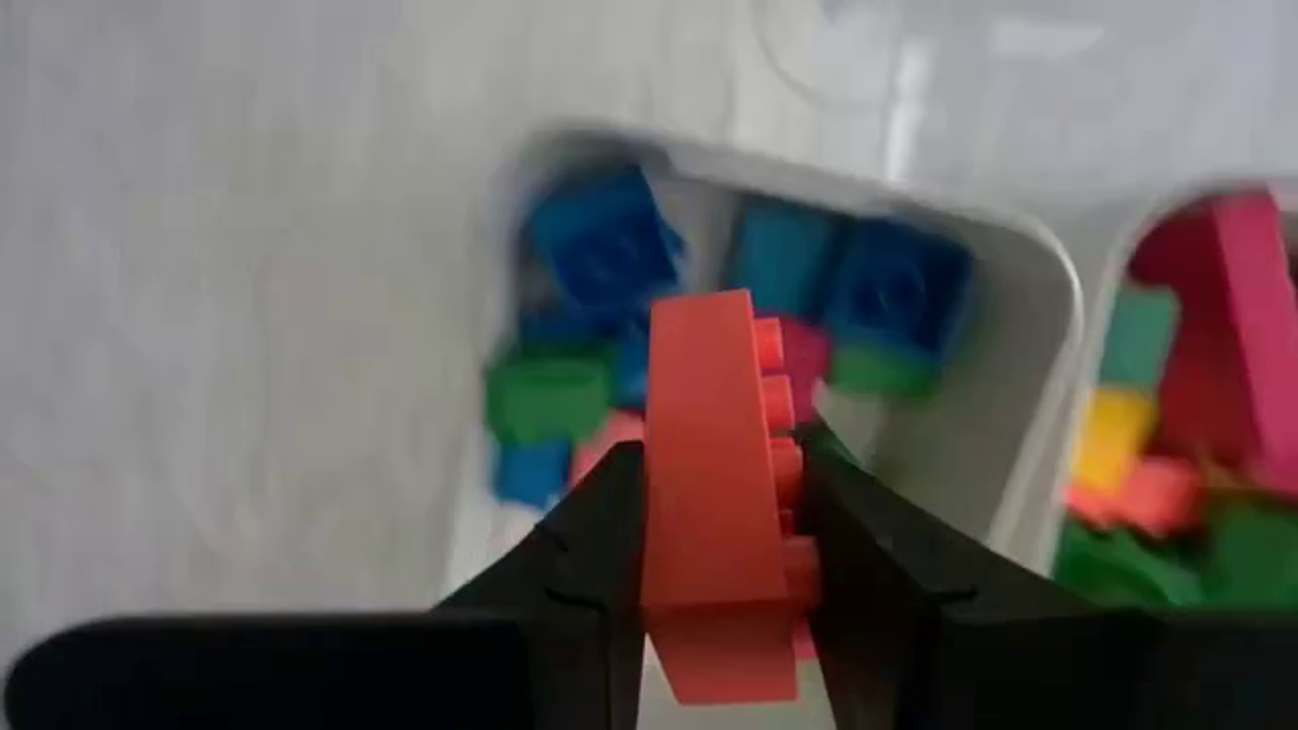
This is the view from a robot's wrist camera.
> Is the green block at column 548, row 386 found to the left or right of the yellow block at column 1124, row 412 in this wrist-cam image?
Left
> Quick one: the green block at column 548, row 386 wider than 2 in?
No
